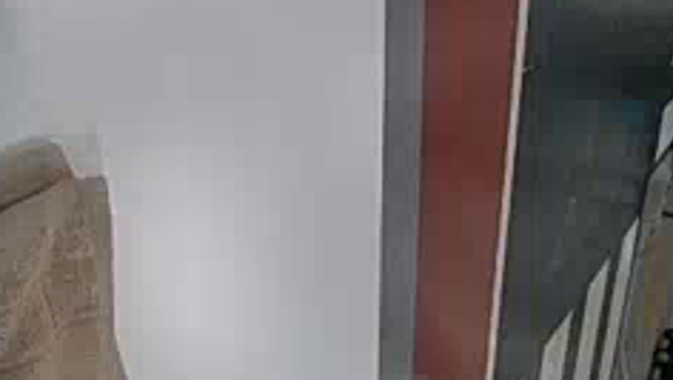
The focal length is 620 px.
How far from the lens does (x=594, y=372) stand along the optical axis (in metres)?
6.364

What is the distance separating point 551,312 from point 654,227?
2751 mm

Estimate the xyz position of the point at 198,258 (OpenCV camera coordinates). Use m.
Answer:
(-0.080, 0.040, 0.351)

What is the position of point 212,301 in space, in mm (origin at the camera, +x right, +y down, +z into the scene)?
(-75, 67, 369)

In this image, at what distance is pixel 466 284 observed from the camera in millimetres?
3085

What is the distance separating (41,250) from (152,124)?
8.5cm

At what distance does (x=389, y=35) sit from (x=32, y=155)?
72.79 inches

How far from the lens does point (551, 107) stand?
3534 mm

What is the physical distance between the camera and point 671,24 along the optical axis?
5.710m

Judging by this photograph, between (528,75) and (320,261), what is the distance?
9.506 feet

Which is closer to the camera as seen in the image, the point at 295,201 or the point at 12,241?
the point at 12,241

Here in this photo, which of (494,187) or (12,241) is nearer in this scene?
(12,241)

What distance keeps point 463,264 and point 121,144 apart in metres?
2.822

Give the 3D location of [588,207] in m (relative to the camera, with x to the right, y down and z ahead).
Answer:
(1.781, 0.117, 4.738)

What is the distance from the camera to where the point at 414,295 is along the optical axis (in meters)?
2.609

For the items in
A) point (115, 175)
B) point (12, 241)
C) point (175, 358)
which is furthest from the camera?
point (175, 358)

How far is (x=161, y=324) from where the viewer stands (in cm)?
33.9

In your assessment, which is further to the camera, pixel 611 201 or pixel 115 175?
pixel 611 201

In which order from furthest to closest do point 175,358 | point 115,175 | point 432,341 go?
point 432,341 → point 175,358 → point 115,175

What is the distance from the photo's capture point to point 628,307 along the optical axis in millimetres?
6903

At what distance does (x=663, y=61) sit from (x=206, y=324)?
623.9 cm

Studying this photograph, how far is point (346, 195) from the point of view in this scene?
459 mm

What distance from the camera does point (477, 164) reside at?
2.857 m
